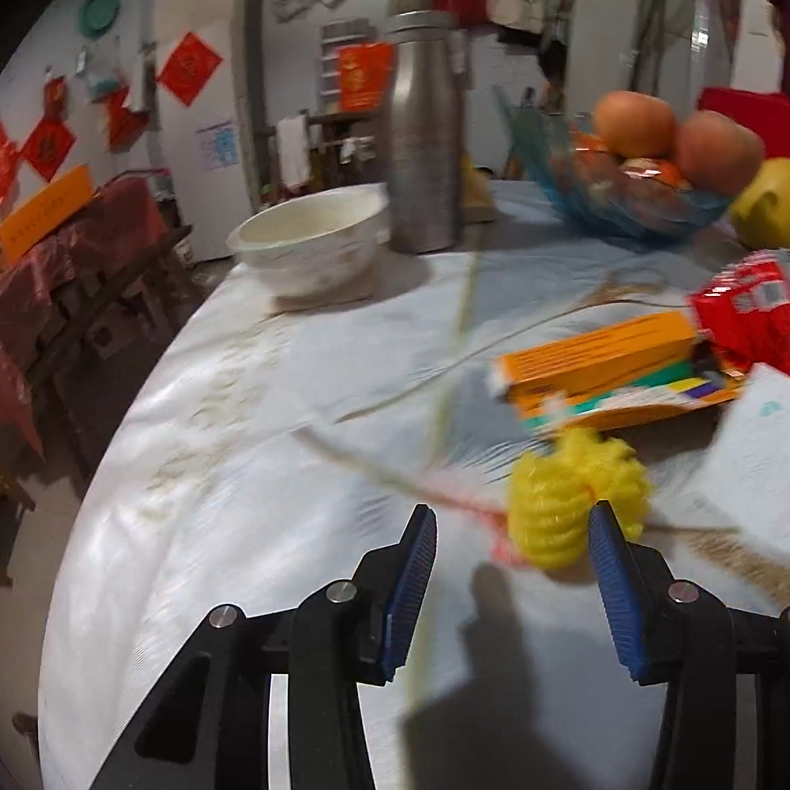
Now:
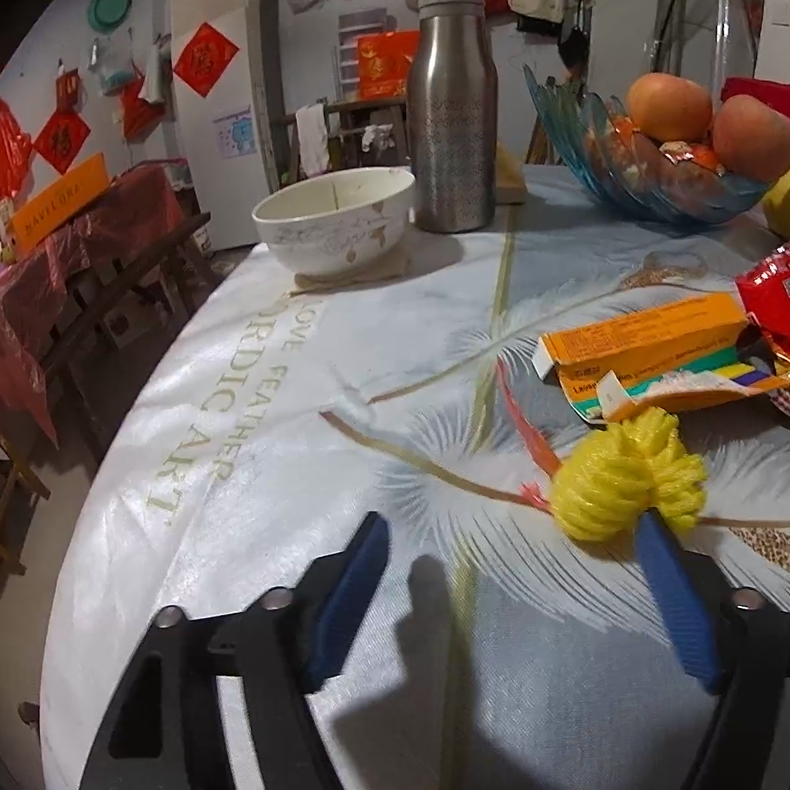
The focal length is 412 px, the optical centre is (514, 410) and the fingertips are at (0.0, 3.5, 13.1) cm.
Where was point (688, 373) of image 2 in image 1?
[639, 389]
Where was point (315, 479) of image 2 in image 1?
[289, 492]
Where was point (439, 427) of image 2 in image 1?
[402, 444]
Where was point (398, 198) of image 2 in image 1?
[369, 222]
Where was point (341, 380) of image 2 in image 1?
[314, 399]
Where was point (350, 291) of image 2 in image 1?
[323, 313]
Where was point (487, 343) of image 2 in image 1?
[448, 364]
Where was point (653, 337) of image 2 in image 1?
[604, 355]
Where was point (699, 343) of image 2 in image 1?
[651, 359]
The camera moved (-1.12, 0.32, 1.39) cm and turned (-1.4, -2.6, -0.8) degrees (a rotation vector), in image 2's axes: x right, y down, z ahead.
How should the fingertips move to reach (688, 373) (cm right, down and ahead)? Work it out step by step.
Match in image 1: (639, 389)
Lens distortion: too large to triangulate
Estimated depth ≈ 18.7 cm
Right of the camera ≈ 8.4 cm
Down from the camera ≈ -1.8 cm
From the fingertips = (right, down, depth) - fingertips = (8.4, -1.8, 18.7) - (0.0, 3.5, 13.1) = (8.4, -5.3, 5.6) cm
Between the fingers? no
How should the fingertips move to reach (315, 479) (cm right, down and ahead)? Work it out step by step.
Match in image 1: (289, 492)
Lens distortion: too large to triangulate
Estimated depth ≈ 14.8 cm
Right of the camera ≈ -7.9 cm
Down from the camera ≈ 2.7 cm
From the fingertips = (right, down, depth) - fingertips = (-7.9, 2.7, 14.8) - (0.0, 3.5, 13.1) = (-7.9, -0.8, 1.7) cm
Between the fingers? no
